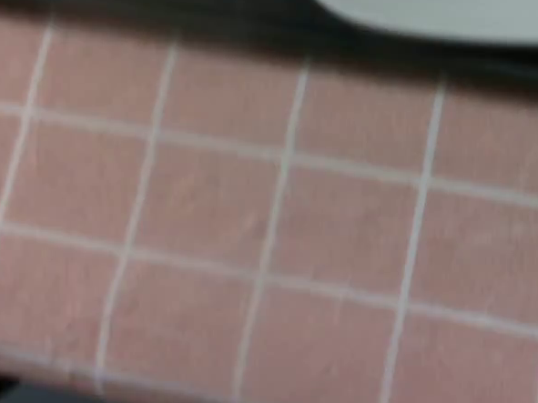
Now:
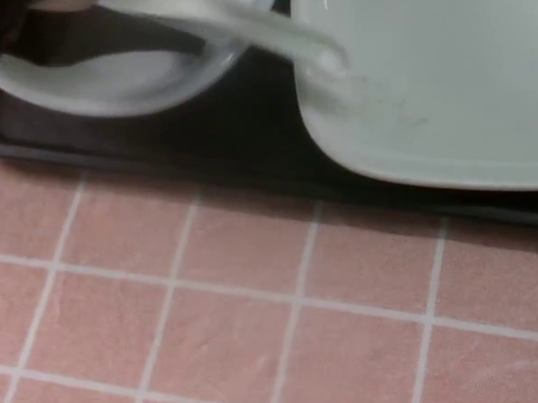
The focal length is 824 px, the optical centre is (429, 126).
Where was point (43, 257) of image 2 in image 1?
[15, 103]
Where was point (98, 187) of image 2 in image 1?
[69, 26]
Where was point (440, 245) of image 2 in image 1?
[438, 100]
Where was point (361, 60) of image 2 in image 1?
out of view
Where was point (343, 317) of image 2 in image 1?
[335, 174]
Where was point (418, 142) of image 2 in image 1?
out of view
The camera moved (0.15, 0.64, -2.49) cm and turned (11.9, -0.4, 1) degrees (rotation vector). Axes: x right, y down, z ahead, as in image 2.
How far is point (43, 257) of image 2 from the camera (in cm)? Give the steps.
In image 1: (15, 103)
Lens distortion: small
Corrected for the turn = (15, 103) rotated by (-11.9, 0.4, -1) degrees = (16, 283)
Disparity in x = 16 - 43 = -27 px
Pixels from centre = 16 - 429 = -413 px
Depth = (focal length × move right - pixels from centre × move ahead) / disparity = (824 × 0.15 - (-413) × (-2.49)) / (-27) = (123.6 - 1028.37) / (-27) = -904.77 / (-27) = 33.5 cm
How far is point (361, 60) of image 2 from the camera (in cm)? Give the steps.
In image 1: out of view, so can't triangulate
Estimated depth ≈ 33.4 cm
